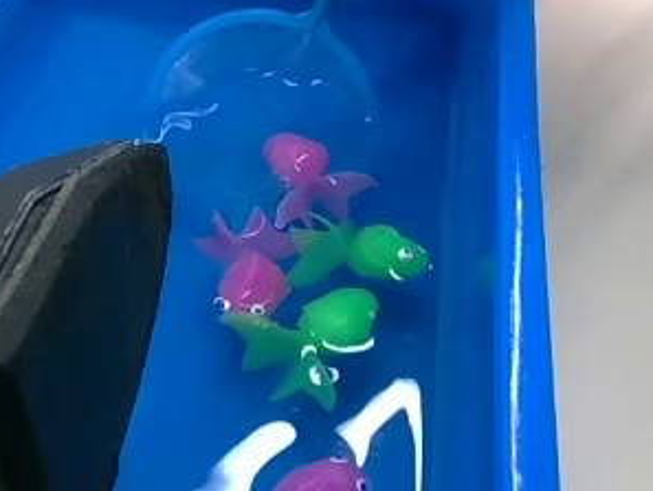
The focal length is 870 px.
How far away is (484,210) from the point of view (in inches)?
8.35

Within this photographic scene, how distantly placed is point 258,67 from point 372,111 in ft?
0.148

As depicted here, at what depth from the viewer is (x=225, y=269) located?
0.816ft

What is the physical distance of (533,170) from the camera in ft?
0.665

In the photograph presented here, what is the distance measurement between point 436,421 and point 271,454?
4.3cm

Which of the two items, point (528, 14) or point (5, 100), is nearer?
point (528, 14)

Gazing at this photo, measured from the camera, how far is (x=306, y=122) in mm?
297

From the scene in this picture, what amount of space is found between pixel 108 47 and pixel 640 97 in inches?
8.61

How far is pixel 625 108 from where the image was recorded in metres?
0.352

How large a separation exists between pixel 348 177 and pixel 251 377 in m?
0.074

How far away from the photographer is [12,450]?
0.064 metres

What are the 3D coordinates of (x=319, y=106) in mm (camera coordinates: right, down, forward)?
(-2, -49, 304)

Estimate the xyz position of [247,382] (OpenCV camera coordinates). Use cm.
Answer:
(-2.1, 3.5, 23.0)

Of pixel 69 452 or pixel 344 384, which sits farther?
pixel 344 384

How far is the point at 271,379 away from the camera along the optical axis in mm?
231

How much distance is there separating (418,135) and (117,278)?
23.3 cm

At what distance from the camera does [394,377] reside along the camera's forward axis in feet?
0.773

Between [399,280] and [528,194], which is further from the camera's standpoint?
[399,280]

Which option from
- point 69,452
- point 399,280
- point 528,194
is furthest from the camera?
point 399,280

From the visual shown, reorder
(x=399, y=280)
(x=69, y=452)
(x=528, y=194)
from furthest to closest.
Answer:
(x=399, y=280)
(x=528, y=194)
(x=69, y=452)

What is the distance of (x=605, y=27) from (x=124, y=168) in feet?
1.186

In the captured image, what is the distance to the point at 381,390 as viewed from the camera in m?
0.233

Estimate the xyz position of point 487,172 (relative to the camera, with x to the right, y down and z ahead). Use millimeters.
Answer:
(40, -19, 217)
